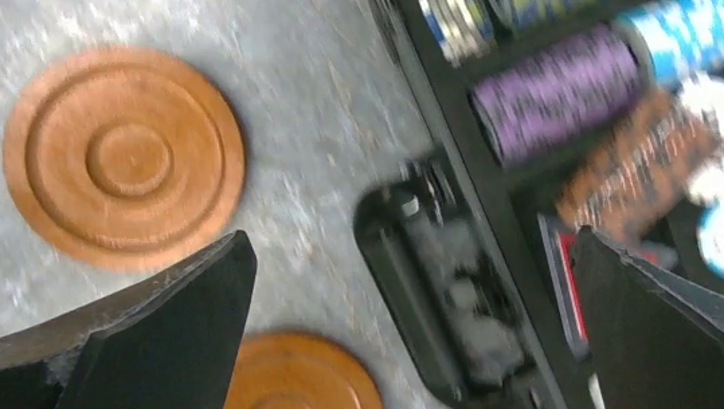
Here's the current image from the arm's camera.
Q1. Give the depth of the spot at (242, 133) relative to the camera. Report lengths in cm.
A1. 30.2

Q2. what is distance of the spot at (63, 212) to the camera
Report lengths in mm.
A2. 293

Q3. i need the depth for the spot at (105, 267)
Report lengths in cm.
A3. 29.7

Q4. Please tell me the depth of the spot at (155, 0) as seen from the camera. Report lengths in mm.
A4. 290

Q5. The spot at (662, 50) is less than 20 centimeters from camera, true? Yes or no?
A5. no

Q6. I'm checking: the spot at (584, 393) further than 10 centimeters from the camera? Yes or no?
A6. yes

